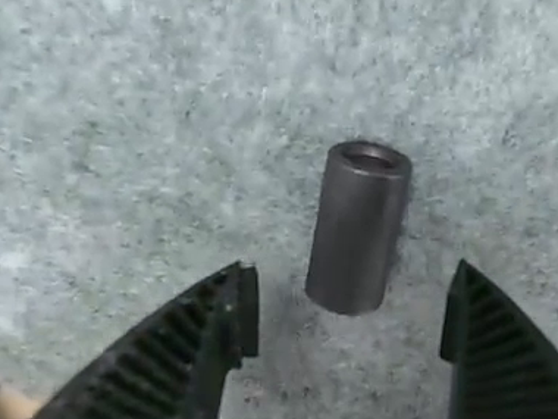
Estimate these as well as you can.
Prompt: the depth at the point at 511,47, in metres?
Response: 0.127

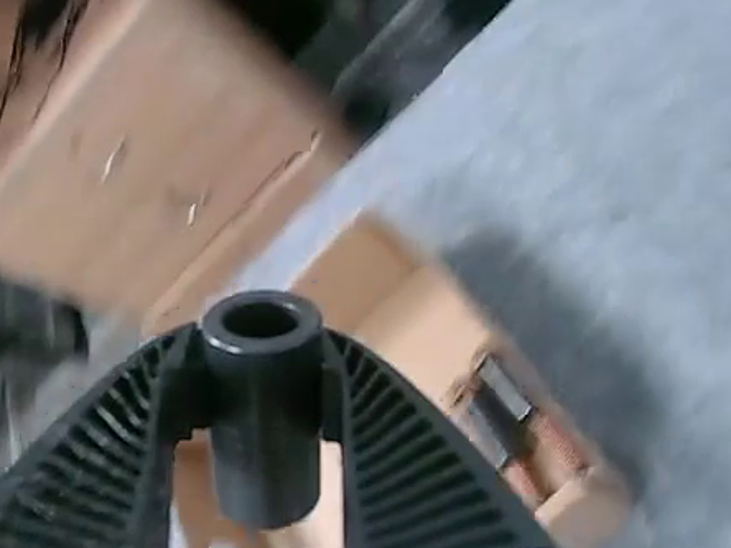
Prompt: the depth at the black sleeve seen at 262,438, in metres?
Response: 0.125

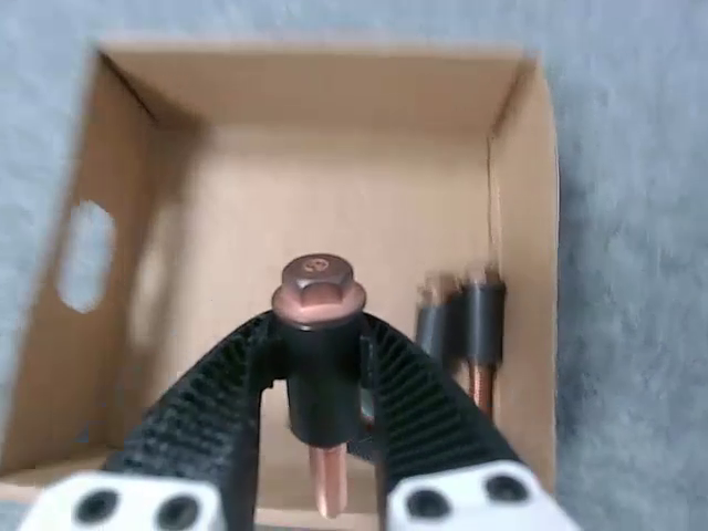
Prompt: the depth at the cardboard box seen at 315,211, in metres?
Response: 0.243

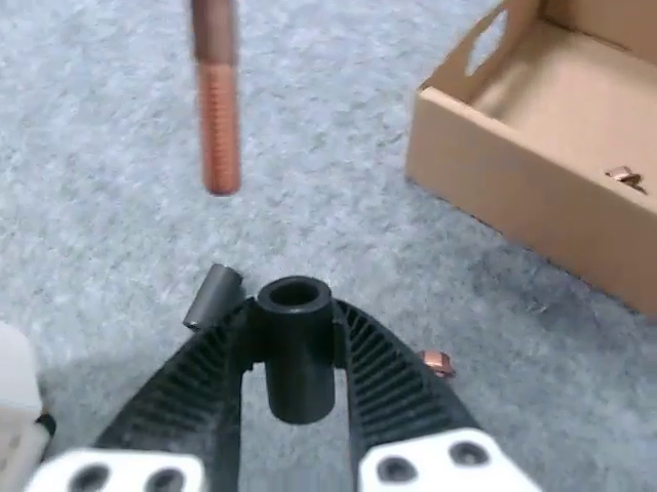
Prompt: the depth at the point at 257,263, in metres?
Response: 0.241

